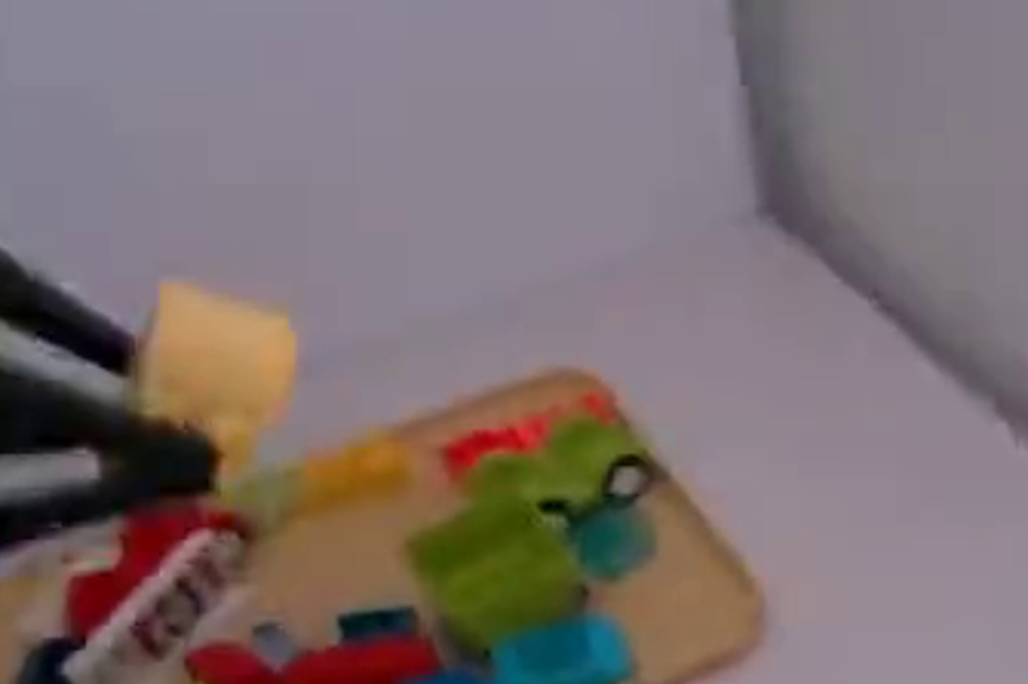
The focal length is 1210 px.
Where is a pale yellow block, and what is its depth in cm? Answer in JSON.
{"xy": [216, 357], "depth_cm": 27.9}
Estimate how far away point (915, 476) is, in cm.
60.8
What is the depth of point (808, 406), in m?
0.672
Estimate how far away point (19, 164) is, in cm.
68.6
